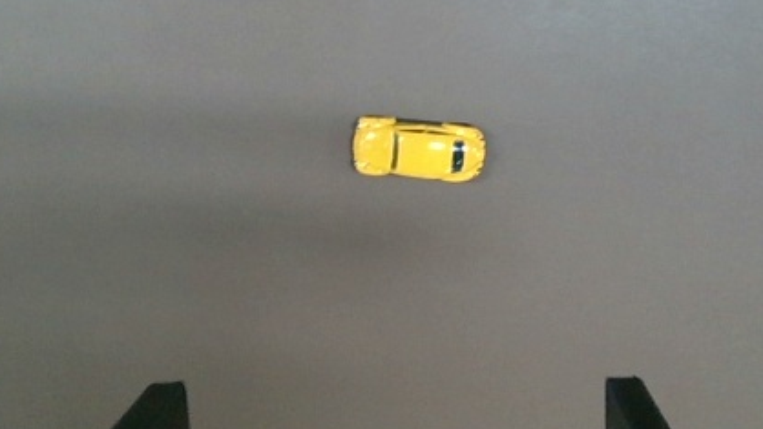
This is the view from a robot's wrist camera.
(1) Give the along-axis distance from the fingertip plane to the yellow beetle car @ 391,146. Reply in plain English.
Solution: The yellow beetle car @ 391,146 lies ahead of the gripper tips, along the gripper axis, by 386 mm.
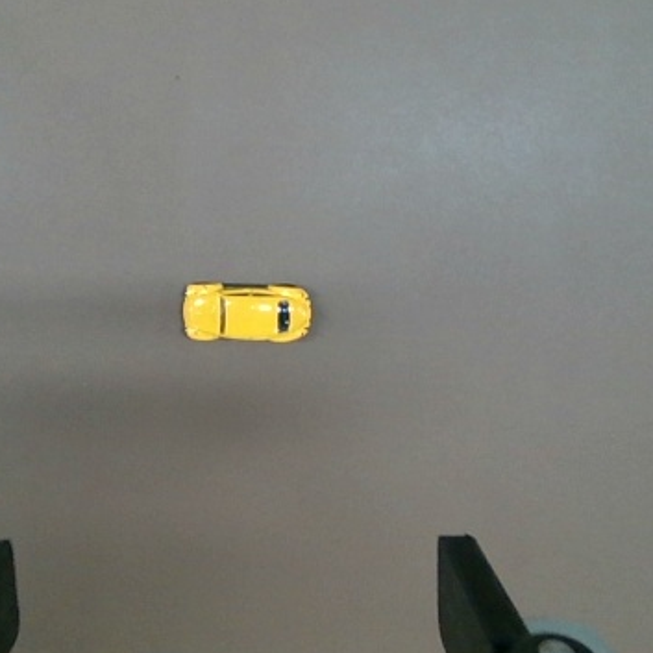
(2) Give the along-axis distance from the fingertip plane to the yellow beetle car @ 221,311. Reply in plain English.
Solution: The yellow beetle car @ 221,311 lies ahead of the gripper tips, along the gripper axis, by 409 mm.
